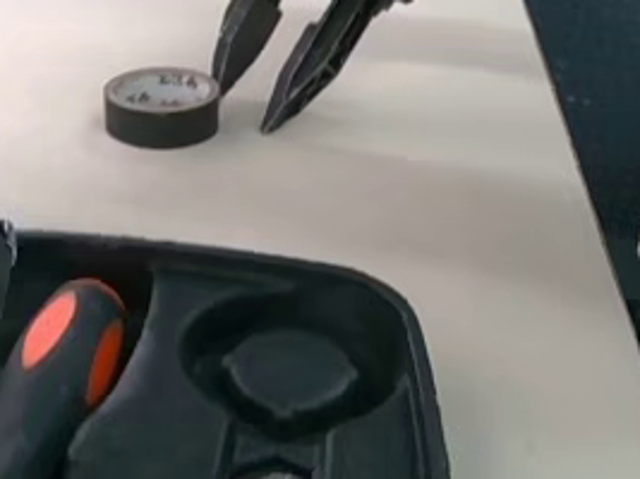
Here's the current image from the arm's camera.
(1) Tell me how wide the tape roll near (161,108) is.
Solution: 4.9 centimetres
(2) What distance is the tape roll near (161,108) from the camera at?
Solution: 40.3 centimetres
